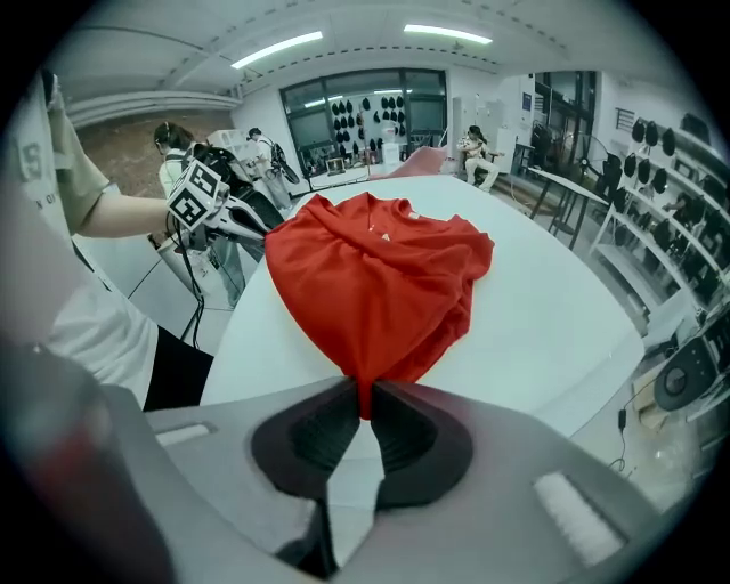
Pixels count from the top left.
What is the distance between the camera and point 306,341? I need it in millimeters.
188 millimeters.

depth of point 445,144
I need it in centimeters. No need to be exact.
306 centimeters.

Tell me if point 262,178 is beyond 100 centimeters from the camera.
Yes.

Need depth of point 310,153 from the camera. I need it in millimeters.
3219 millimeters.

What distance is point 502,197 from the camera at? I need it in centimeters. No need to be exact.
238 centimeters.

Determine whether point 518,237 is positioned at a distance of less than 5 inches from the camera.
No.

